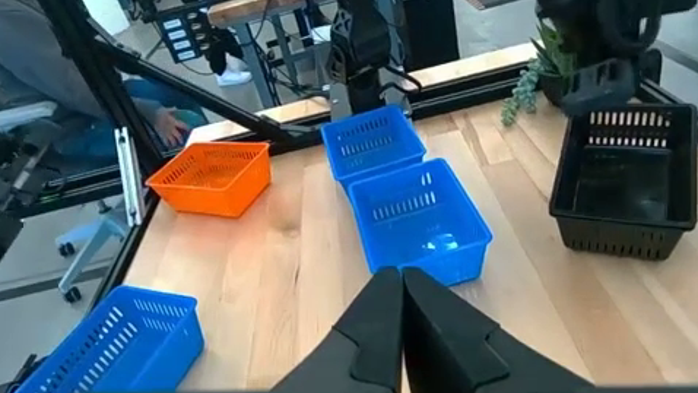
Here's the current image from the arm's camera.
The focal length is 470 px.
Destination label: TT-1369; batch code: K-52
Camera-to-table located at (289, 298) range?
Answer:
0.50 m.
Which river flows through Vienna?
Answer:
The Danube
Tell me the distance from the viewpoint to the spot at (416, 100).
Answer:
0.77 m.
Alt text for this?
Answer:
Plastic baskets sit on a wooden table in front of a black robot gripper.
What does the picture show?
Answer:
A gripper's view of a light wooden work surface holding several colored plastic baskets, with a plant and equipment around the edges.
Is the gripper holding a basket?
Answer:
No, the gripper isn't holding a basket.
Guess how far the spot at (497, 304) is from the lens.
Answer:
0.43 m.
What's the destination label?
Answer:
TT-1369
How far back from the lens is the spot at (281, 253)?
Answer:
0.57 m.
